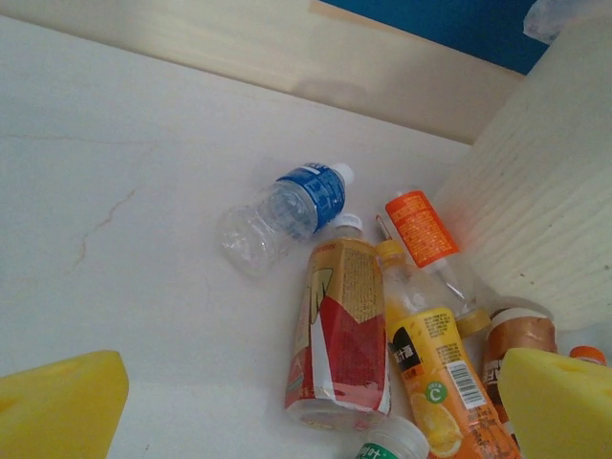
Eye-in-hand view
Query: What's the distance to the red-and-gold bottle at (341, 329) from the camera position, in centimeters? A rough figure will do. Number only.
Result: 27
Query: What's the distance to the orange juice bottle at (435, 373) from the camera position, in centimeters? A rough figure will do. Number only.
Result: 28
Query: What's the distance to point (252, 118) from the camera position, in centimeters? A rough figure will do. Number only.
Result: 47
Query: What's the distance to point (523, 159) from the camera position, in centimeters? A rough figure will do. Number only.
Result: 31
